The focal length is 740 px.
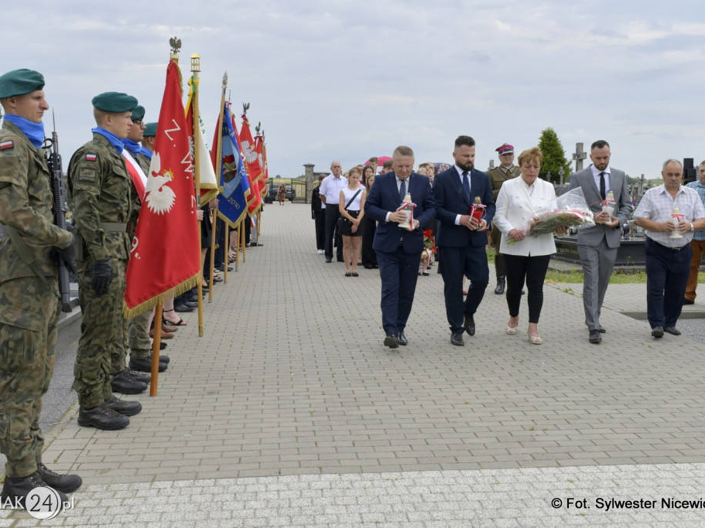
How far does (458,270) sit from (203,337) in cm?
299

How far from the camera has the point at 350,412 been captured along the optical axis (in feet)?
18.6

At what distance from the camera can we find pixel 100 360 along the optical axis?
5214mm

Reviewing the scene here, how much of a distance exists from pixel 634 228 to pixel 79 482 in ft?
57.1

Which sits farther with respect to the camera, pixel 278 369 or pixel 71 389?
pixel 278 369

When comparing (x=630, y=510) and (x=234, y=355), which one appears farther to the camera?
(x=234, y=355)

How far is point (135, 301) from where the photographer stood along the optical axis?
555 centimetres

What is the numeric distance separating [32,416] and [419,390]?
3285mm

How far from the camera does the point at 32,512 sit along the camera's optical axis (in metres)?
3.79

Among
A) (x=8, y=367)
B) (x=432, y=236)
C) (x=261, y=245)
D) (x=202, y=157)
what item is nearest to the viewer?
(x=8, y=367)

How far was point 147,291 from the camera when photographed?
18.5ft

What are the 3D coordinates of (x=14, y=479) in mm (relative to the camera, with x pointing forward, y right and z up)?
(3902, -1789, -1142)

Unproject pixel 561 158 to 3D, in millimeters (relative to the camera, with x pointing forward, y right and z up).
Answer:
(59941, 16746, 8439)

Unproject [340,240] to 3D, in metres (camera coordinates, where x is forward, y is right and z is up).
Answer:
(17.03, -0.28, 0.53)

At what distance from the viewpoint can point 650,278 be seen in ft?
28.9

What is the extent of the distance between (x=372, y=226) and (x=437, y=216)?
7.70m

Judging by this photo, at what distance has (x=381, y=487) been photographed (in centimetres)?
420

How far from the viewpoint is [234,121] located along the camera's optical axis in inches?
469

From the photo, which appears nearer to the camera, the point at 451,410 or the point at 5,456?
the point at 5,456

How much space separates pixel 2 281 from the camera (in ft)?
12.9

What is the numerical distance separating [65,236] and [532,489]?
2929 millimetres

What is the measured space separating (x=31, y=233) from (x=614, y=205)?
21.8 feet

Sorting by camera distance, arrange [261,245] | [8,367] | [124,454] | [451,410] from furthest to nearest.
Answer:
[261,245] → [451,410] → [124,454] → [8,367]
